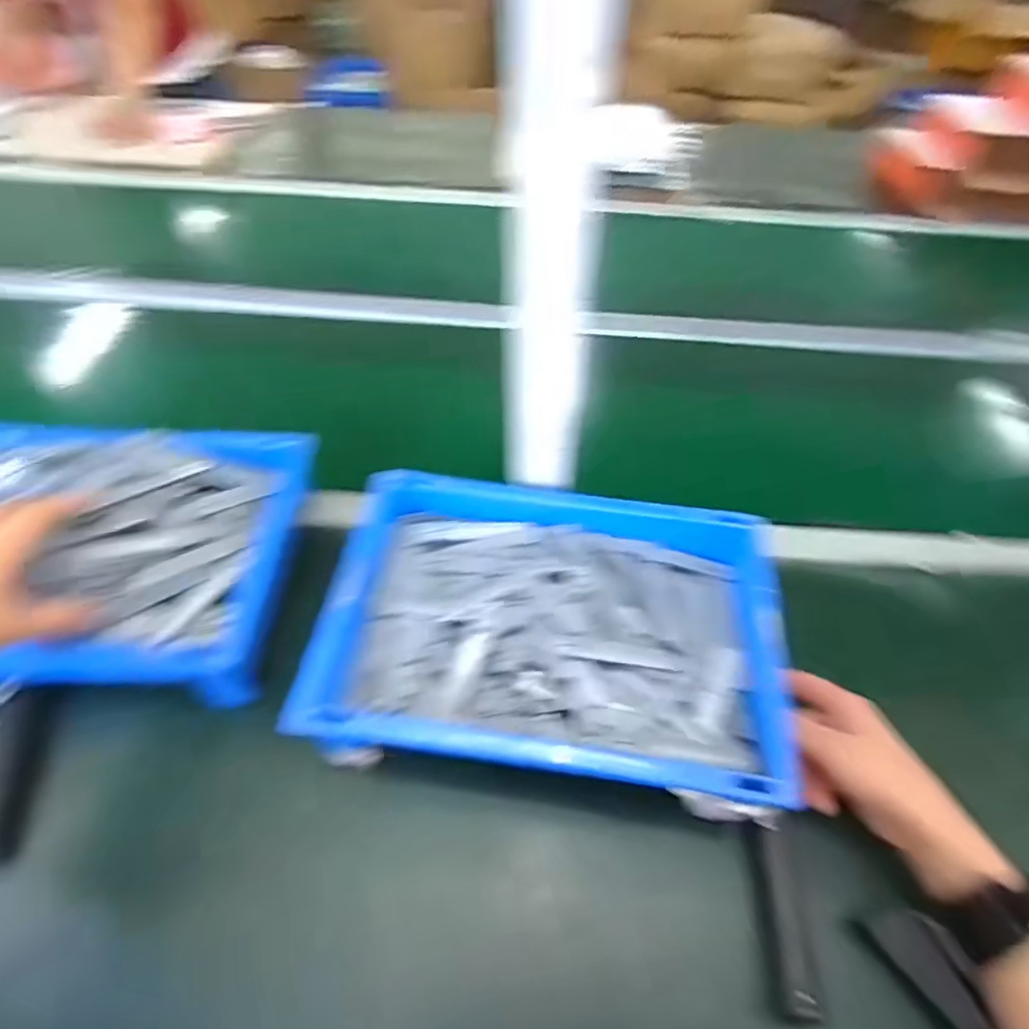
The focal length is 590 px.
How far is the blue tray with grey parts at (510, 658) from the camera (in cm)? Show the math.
Endpoints: (282, 707), (800, 767)
Real size ≈ 37.9 cm
Size in the image = √((800 − 282)² + (767 − 707)²) = 521 px
Depth = focal length × real size / size in the image = 590 × 37.9 / 521 = 42.9 cm
